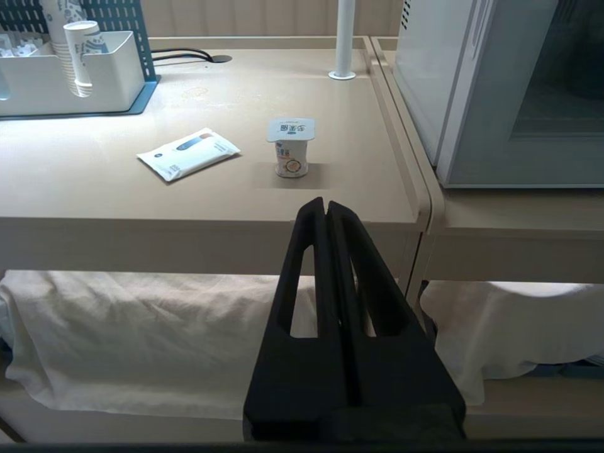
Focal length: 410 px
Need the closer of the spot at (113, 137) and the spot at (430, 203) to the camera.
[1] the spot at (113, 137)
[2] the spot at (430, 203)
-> 2
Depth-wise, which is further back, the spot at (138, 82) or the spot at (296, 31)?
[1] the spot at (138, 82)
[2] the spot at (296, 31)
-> 2
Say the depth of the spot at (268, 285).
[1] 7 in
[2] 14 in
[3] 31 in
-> 3
